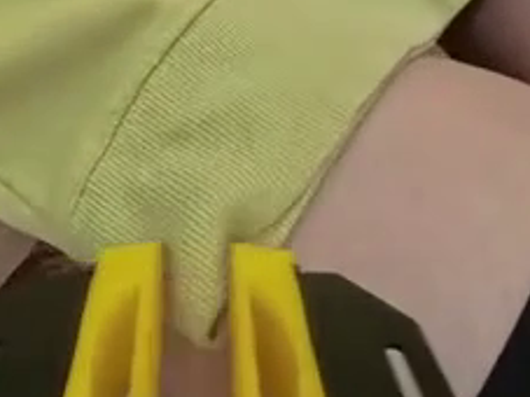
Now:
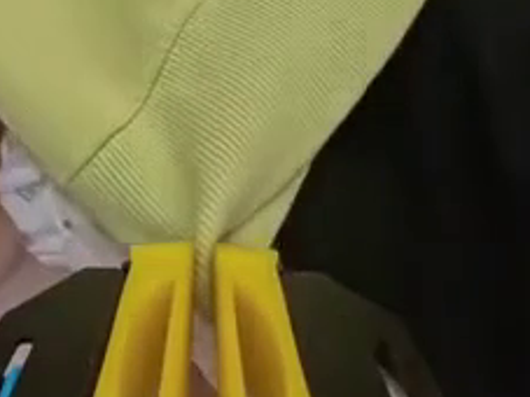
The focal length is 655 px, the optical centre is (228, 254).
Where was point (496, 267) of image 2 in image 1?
out of view
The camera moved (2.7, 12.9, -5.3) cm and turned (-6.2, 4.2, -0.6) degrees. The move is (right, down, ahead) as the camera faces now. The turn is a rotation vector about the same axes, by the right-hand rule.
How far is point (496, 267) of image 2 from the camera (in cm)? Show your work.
In image 1: out of view, so can't triangulate
Depth: about 23.6 cm
